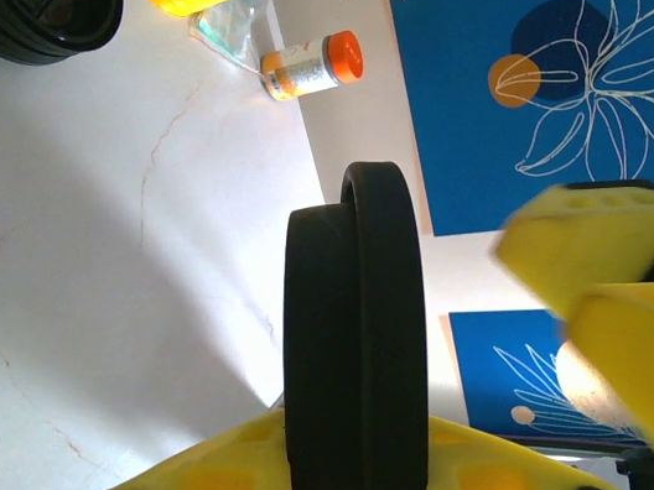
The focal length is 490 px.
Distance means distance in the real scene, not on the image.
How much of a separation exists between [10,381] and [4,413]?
0.019m

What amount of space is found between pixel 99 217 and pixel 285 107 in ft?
1.006

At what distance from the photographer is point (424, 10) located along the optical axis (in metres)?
0.584

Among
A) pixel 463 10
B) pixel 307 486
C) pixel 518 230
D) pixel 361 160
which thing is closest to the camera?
pixel 307 486

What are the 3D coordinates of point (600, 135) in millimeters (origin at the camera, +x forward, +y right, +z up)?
(562, 324, 130)

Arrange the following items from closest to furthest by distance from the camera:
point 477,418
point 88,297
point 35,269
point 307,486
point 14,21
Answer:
point 307,486, point 14,21, point 35,269, point 88,297, point 477,418

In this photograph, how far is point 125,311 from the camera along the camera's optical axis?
37.7cm

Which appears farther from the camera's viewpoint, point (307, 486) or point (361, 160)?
point (361, 160)

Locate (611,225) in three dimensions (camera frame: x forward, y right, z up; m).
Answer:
(0.145, 0.088, 0.006)

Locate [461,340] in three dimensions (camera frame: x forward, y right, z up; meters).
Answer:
(0.739, 0.208, -0.148)

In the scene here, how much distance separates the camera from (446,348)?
75.4 cm

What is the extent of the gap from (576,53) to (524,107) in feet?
0.255

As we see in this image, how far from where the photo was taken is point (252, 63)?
54.8 centimetres

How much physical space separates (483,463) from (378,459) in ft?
0.058

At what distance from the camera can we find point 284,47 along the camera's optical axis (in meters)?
0.618

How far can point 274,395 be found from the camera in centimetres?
53.6

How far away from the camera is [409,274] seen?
7.1 cm

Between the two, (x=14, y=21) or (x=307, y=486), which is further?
(x=14, y=21)

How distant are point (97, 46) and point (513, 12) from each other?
0.452 m

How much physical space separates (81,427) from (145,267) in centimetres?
12.5

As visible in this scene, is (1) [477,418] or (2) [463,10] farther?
(1) [477,418]

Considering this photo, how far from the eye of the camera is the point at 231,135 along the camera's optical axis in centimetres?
50.8

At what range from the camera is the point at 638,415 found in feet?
0.331
